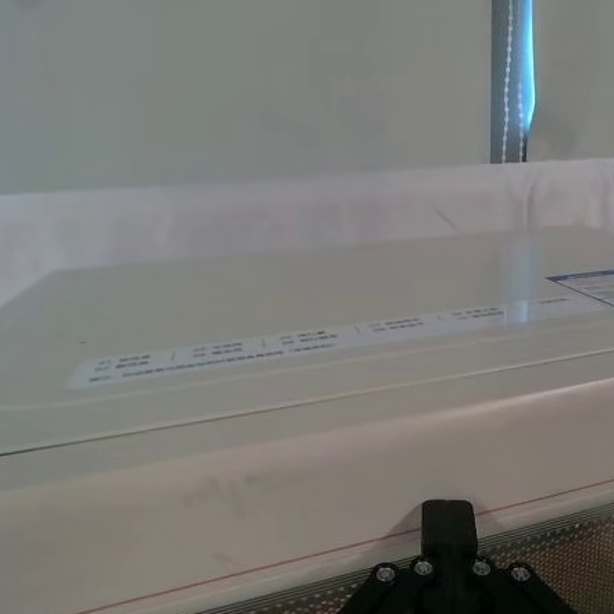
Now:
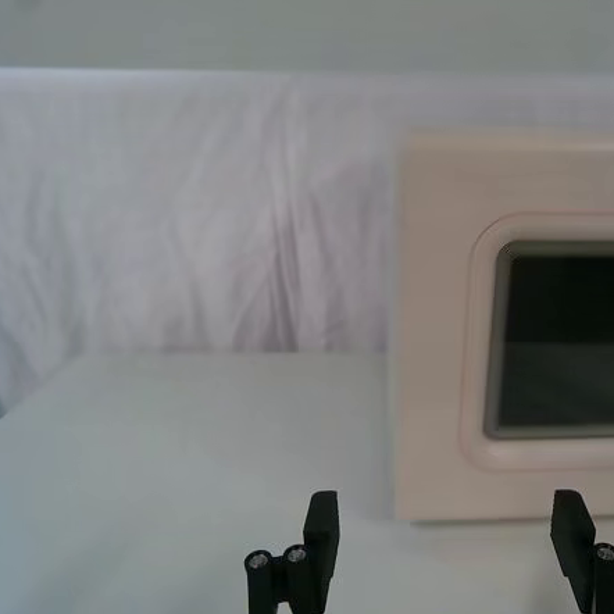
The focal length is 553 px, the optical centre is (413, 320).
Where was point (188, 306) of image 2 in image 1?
out of view
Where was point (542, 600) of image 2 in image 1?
out of view
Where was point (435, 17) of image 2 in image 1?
[174, 98]
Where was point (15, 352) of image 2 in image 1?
out of view
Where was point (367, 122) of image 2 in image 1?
[49, 261]
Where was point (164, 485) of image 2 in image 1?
out of view
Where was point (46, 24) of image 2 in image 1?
out of view
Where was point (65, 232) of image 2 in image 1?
out of view
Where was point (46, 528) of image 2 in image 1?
out of view
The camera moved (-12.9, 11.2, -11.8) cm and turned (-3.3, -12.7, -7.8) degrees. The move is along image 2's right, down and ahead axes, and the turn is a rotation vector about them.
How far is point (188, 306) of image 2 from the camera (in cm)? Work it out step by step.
Same point in image 1: out of view, so can't triangulate
Depth by eye ≈ 66.9 cm
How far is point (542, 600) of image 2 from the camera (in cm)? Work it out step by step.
Same point in image 1: out of view, so can't triangulate
Depth by eye ≈ 31.6 cm
